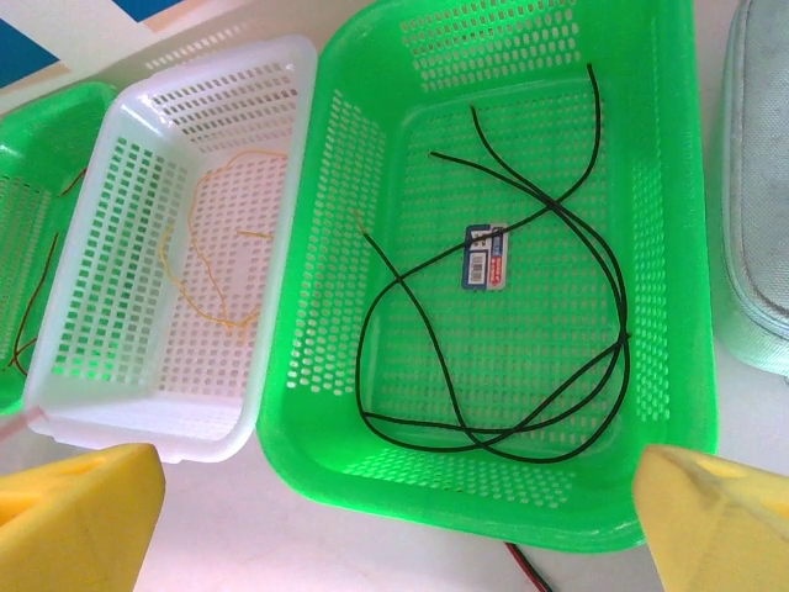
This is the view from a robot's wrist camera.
**Question:** camera to the white basket at x=130, y=366 distance pls
**Answer:** 49.0cm

**Question:** camera to the small label at x=486, y=255 distance pls
**Answer:** 38.4cm

**Question:** The small label at x=486, y=255 width?
**Answer:** 3.3cm

**Question:** What is the true length of the small label at x=486, y=255, not its size in pixels?
**Answer:** 5.3cm

